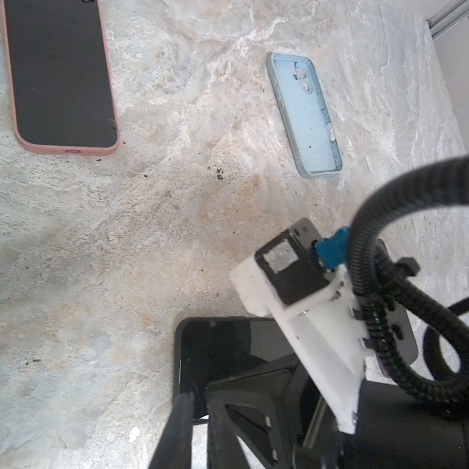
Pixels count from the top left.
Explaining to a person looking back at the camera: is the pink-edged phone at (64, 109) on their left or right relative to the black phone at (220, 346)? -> right
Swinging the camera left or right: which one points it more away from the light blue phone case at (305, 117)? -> left
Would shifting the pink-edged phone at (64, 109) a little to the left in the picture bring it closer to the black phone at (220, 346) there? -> no
